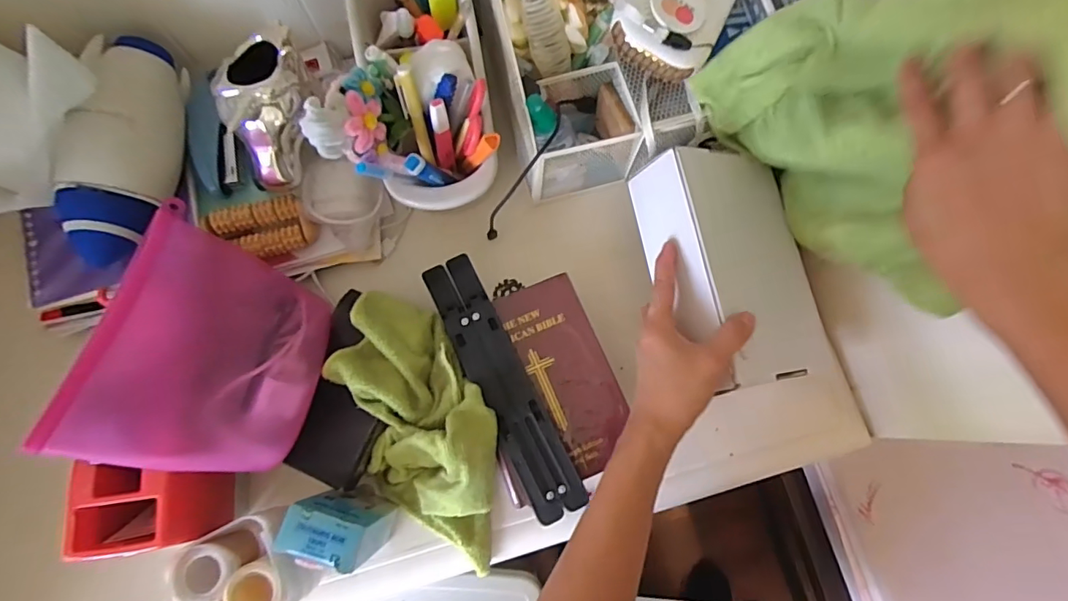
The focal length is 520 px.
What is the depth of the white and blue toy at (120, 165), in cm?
44.8
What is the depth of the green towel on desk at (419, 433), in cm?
42.9
